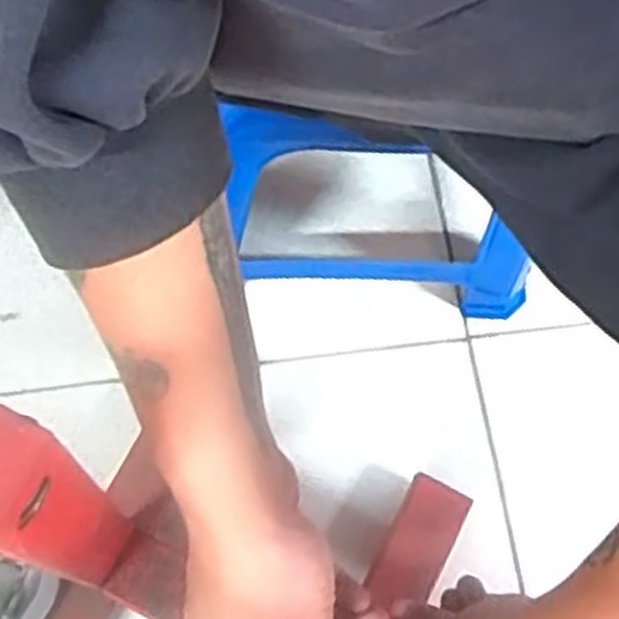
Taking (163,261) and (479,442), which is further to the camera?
(479,442)

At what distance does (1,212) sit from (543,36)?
1.724ft

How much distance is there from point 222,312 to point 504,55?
132 mm

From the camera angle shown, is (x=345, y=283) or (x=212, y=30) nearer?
(x=212, y=30)

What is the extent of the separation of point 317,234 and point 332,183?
0.150ft

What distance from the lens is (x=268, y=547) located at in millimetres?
381

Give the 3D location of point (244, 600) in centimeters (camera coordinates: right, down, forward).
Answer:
(-2.7, 12.0, 38.7)

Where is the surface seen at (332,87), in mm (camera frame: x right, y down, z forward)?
(8, -79, 344)

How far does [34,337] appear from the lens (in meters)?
0.690

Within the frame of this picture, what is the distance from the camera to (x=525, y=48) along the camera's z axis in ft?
0.987

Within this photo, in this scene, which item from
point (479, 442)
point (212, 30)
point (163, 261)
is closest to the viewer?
point (212, 30)

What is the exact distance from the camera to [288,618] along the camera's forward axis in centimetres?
39.3

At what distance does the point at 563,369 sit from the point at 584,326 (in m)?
0.037

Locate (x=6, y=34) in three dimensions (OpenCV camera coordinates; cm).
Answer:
(-8.0, -7.3, 24.8)

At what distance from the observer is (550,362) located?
29.16 inches

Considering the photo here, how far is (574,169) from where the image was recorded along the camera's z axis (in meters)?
0.369

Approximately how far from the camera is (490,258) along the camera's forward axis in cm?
64.7

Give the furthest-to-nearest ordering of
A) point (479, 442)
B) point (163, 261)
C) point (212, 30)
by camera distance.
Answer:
point (479, 442), point (163, 261), point (212, 30)

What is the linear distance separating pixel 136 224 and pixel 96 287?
0.033 m

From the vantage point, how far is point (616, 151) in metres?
0.358

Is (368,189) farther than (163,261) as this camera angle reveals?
Yes

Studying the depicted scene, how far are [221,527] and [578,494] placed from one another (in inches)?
16.16

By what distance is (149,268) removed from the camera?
32.9 cm
